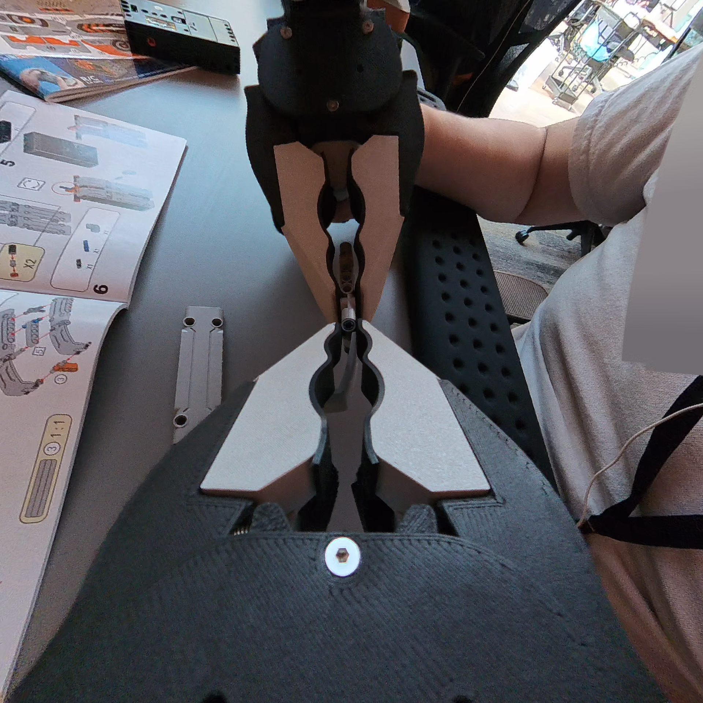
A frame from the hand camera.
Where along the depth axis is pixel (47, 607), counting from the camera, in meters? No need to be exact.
0.12 meters.

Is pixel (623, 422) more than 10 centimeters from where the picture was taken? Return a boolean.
True

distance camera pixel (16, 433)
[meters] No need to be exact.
0.14 meters.

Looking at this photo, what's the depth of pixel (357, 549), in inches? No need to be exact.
2 inches.

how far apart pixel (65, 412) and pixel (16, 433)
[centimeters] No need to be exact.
2 centimeters.

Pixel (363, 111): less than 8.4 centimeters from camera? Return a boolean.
False

